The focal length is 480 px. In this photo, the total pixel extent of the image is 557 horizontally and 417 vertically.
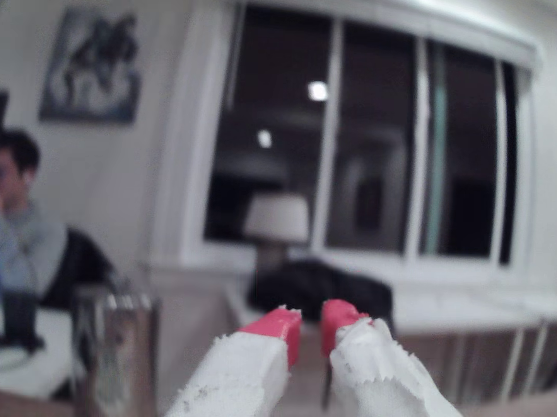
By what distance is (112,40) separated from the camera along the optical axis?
168.8 centimetres

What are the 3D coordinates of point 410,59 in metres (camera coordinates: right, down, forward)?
(0.571, -0.650, 1.903)

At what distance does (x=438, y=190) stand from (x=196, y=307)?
3.549ft

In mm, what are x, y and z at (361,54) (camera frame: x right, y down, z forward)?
(347, -648, 1877)

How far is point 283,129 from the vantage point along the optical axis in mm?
1819

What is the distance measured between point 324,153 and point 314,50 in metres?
0.435

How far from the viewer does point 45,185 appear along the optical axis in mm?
1638

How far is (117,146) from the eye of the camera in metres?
1.684

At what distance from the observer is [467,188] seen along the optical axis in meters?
1.921

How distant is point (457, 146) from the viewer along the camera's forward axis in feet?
6.286

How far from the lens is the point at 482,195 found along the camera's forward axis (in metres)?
1.930

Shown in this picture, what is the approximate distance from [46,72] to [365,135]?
52.41 inches

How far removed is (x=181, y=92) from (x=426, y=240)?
114.1cm

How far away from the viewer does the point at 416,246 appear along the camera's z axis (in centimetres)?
189.2

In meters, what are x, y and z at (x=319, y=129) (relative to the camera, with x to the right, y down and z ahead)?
(0.160, -0.308, 1.842)

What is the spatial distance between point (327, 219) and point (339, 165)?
219mm

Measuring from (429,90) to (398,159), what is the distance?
34.9 centimetres

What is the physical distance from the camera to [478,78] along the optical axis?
1936mm
